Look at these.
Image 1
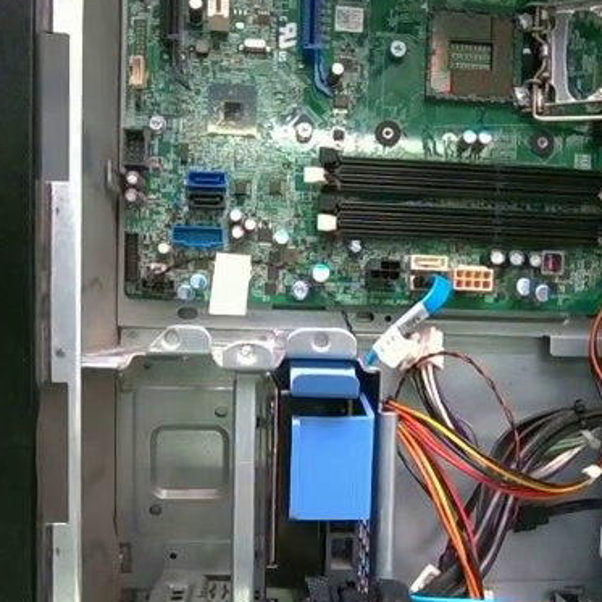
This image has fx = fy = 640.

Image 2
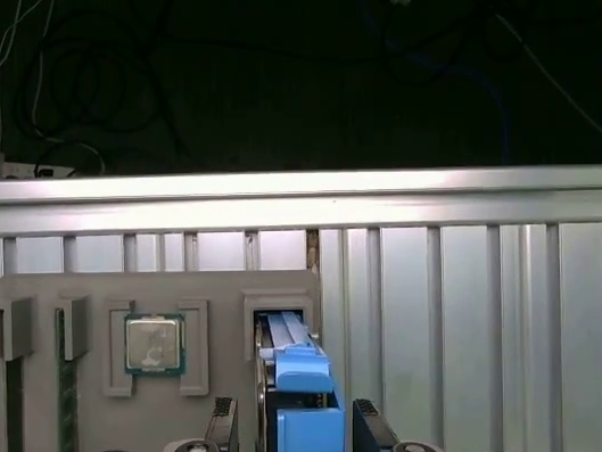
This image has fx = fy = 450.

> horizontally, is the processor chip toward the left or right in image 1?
right
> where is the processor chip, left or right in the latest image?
left
